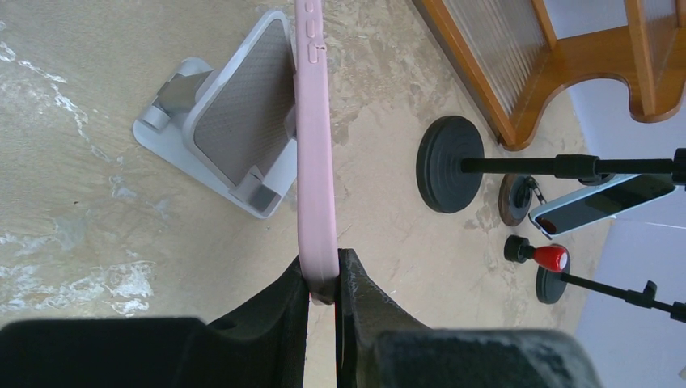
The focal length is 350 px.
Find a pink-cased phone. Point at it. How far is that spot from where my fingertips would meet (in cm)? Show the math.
Where the fingertips would meet: pixel (329, 256), depth ~ 14.8 cm
Pink-cased phone: pixel (318, 246), depth ~ 10.9 cm
Forward = object depth - fingertip depth = 10.9 - 14.8 = -3.9 cm
Right of the fingertips ~ -0.2 cm
Down from the fingertips ~ -1.0 cm
Total distance = sqrt(forward**2 + right**2 + down**2) = sqrt((-3.9)**2 + (-0.2)**2 + (-1.0)**2) = 4.0 cm
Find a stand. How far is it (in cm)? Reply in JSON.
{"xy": [453, 165], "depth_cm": 38.0}
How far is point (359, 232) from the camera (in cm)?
33.5
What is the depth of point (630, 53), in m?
0.410
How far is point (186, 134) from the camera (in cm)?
11.8
